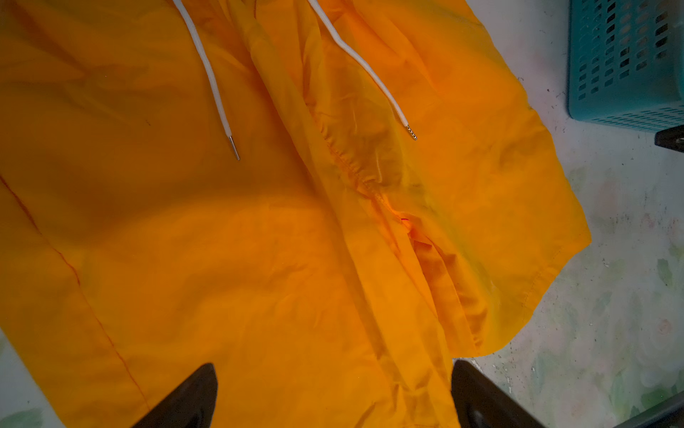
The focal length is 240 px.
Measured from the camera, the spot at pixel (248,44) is 17.5cm away.
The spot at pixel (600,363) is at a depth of 34.9cm.
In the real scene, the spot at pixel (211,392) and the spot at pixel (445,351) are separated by 19.7cm, point to point.
